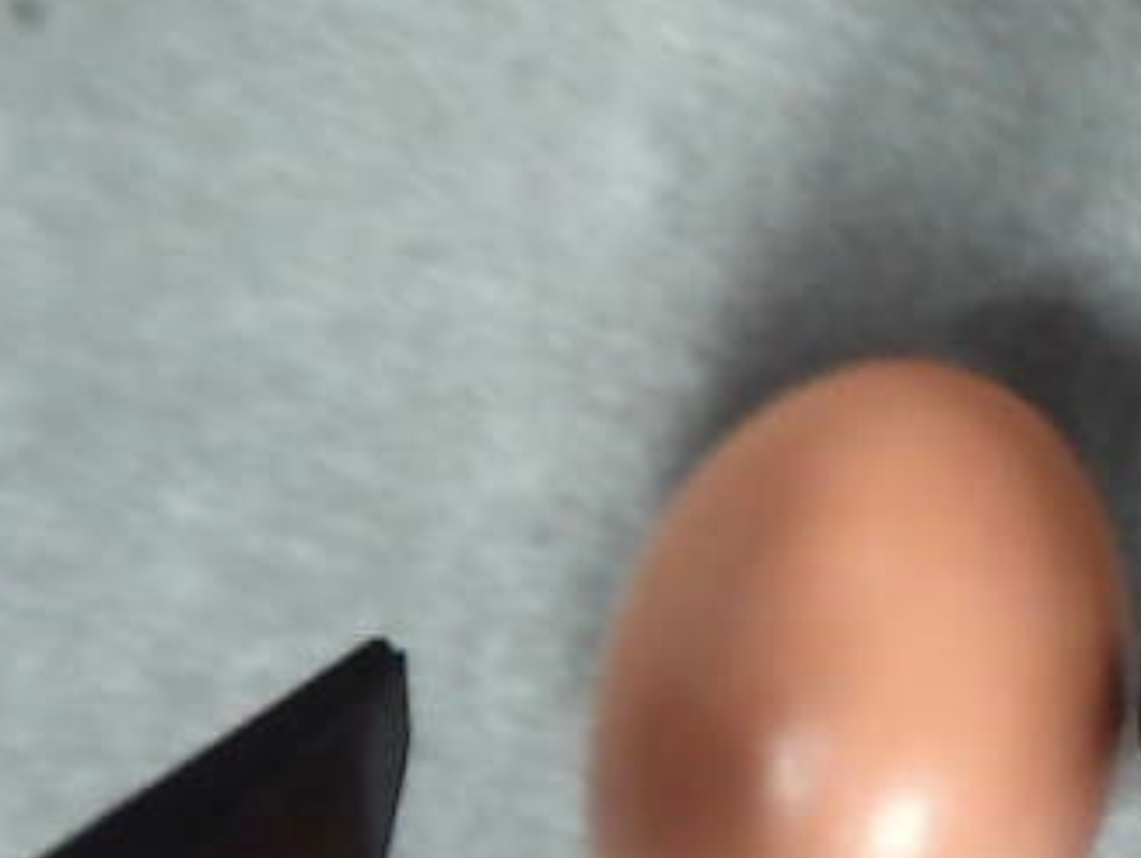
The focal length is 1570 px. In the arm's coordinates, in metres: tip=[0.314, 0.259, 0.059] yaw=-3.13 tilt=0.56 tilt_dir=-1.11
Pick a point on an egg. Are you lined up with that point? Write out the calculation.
Egg: at (866, 660)
Going straight down, the gripper lands at: (786, 685)
Error right in the picture ≈ 0.007 m
Error up in the picture ≈ 0.003 m
Picture right, in the arm's axes = (cos(yaw), sin(yaw)) = (cos(-3.13), sin(-3.13)) = (-1.000, -0.012)
Picture up, in the arm's axes = (-sin(yaw), cos(yaw)) = (0.012, -1.000)
Move = error right × picture right + error up × picture up = 0.007 × (-1.000, -0.012) + 0.003 × (0.012, -1.000) = (-0.007, -0.003) m
Goal = tip + move = (0.314, 0.259) + (-0.007, -0.003) = (0.307, 0.256) m
Distance to move = √((-0.007)² + (-0.003)²) = 0.008 m
Lined up (within 0.02 m)? 0.008 < 0.02, so yes
